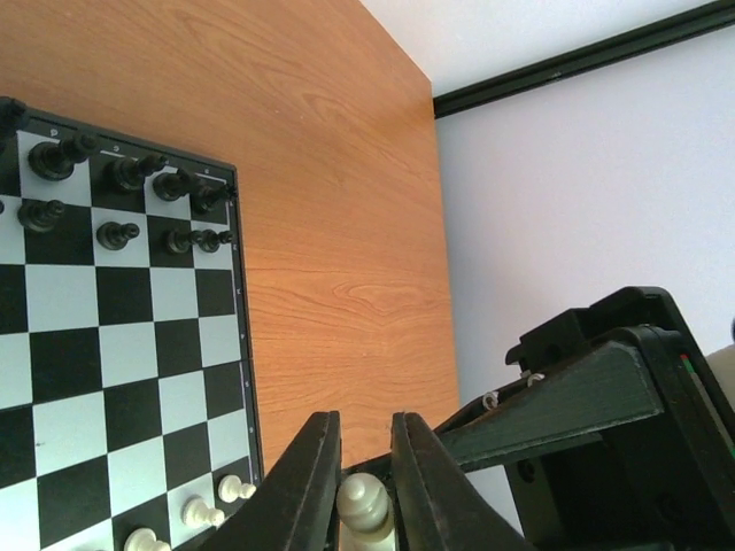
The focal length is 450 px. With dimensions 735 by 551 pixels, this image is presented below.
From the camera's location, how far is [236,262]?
0.32m

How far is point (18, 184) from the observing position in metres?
0.21

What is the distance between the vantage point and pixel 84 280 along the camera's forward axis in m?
0.23

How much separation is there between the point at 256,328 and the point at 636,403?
0.931ft

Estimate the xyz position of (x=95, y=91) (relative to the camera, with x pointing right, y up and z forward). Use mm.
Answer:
(-157, 110, 261)

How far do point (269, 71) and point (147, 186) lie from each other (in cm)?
19.3

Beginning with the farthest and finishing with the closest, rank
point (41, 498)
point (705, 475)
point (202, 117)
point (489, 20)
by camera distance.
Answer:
point (489, 20)
point (202, 117)
point (41, 498)
point (705, 475)

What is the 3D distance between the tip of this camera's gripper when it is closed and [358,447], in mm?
379

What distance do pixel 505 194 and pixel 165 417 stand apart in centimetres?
65.9

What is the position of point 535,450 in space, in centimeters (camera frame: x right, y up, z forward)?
(4.1, -4.1, 10.5)

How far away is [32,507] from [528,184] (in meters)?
0.74

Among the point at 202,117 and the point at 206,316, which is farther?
the point at 202,117

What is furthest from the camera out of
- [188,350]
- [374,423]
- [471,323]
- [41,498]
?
[471,323]

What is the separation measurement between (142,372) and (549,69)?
2.460ft

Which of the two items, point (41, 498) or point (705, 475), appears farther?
point (41, 498)

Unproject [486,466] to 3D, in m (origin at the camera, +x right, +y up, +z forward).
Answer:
(0.028, -0.044, 0.103)

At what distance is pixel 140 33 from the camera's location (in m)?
0.29

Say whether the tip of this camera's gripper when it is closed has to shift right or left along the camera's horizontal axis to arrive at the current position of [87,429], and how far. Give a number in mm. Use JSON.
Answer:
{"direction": "left", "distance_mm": 137}

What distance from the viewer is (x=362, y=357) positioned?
1.565ft

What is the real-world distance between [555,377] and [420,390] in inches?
19.39

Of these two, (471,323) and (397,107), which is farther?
(471,323)

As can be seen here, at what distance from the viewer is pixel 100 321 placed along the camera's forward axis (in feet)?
0.76

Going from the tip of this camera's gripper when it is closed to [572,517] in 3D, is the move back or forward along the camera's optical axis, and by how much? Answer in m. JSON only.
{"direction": "forward", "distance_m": 0.041}

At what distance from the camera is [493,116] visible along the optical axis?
78.7 cm

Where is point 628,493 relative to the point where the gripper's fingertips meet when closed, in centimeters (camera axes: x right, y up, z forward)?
(7.2, -2.5, 2.6)

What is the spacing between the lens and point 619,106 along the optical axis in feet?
2.25

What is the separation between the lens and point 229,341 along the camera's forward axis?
0.30m
